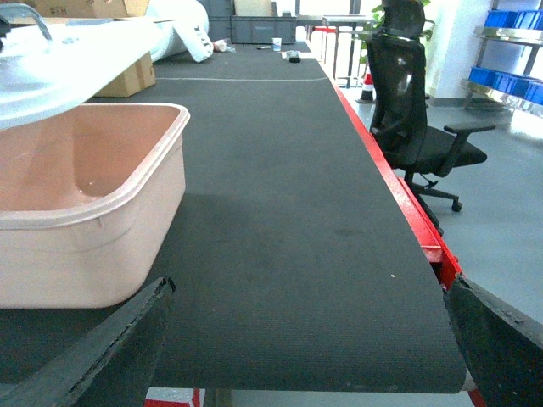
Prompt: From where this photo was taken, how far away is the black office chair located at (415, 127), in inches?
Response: 63.5 in

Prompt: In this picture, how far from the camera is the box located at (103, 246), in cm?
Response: 30.7 cm

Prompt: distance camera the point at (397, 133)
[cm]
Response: 170.1 cm

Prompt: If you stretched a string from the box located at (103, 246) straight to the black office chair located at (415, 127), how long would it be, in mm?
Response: 1604 mm

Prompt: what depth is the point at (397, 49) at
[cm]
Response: 147.2 cm

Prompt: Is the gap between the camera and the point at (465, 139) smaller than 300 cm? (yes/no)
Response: Yes

